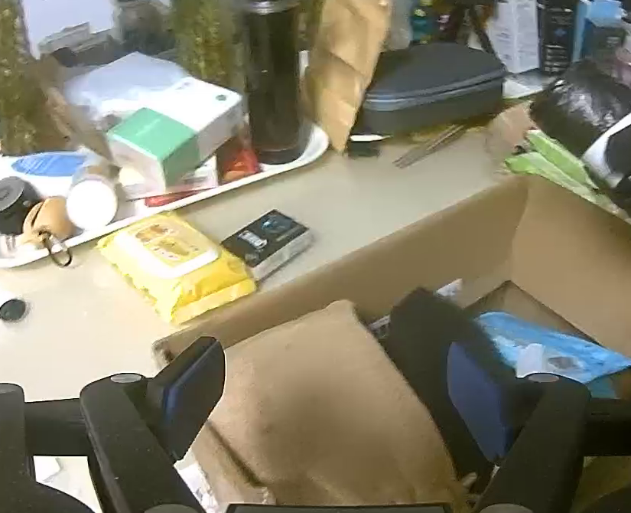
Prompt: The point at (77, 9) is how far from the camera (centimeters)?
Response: 103.8 cm.

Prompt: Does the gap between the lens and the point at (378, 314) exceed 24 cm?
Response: Yes.

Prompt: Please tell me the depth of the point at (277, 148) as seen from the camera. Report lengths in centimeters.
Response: 65.7 cm.

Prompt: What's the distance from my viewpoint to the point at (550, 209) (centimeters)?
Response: 34.3 cm.

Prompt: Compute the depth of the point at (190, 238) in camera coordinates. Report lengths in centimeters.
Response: 50.5 cm.

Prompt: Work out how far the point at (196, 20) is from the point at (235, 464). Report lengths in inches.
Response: 23.2 in.

